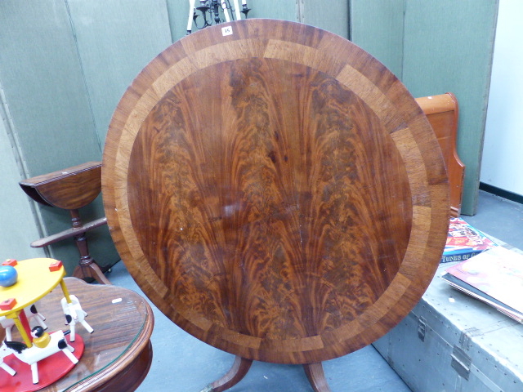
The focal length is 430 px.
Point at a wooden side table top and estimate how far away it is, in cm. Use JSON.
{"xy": [66, 186], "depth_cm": 188.0}
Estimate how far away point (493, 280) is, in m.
1.193
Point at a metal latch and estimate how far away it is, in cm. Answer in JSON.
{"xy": [461, 362], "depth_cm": 111.4}
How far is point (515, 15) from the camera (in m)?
2.416
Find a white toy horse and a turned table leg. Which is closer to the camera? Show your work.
White toy horse: pixel (40, 349), depth ≈ 88.0 cm
Turned table leg: pixel (85, 256), depth ≈ 210.8 cm
Comparison: 88.0 < 210.8
Answer: white toy horse
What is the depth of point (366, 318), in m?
1.071
